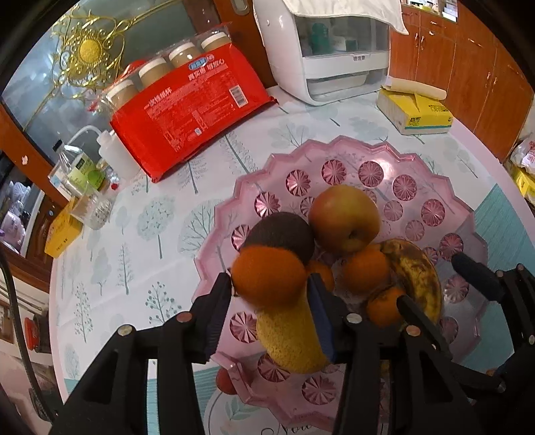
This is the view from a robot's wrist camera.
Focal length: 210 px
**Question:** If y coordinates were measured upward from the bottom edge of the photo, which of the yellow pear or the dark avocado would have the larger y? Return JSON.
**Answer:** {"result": "the dark avocado"}

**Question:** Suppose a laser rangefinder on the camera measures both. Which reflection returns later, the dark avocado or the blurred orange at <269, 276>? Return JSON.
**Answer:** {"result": "the dark avocado"}

